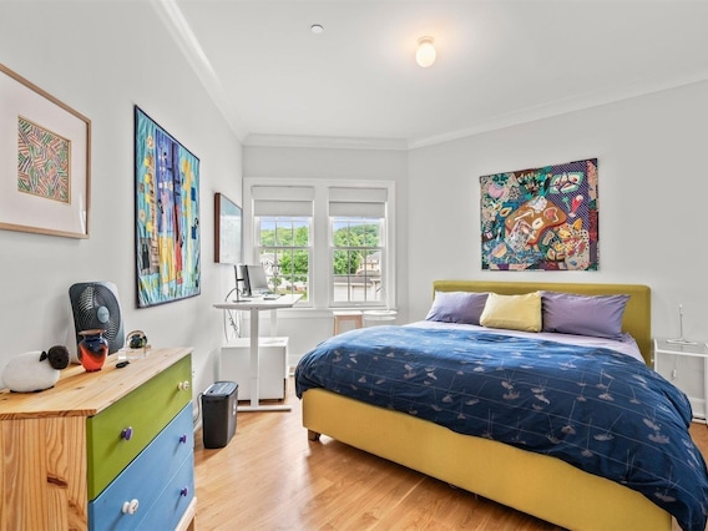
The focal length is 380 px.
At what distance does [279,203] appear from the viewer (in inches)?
180

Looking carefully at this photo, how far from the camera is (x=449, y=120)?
4.03 metres

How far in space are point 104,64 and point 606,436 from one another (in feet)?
8.83

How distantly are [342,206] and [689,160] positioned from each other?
3.29 m

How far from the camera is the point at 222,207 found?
3470 millimetres

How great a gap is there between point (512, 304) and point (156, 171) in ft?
9.68

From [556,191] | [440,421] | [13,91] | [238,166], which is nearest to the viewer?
[13,91]

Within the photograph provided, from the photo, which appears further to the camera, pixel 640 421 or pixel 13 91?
pixel 640 421

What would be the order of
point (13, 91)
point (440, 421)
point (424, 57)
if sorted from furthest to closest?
1. point (424, 57)
2. point (440, 421)
3. point (13, 91)

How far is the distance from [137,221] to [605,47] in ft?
10.7

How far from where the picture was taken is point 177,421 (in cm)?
157

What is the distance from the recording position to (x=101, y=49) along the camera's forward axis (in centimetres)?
172

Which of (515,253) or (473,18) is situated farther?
(515,253)

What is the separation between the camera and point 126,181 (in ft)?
6.35

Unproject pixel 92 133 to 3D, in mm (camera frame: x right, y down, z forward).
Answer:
(-1104, -558, 1659)

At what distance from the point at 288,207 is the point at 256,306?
186cm

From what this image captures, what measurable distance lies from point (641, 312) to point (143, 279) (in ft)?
12.3

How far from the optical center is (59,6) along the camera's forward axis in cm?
143

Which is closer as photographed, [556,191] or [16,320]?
[16,320]

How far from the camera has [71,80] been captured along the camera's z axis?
4.97 feet

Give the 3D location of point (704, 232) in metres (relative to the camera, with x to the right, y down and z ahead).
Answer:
(2.79, -0.26, 2.95)

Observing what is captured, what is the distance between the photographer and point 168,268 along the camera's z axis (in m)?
2.38

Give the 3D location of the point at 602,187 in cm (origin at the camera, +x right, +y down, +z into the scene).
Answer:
(227, -71, 341)
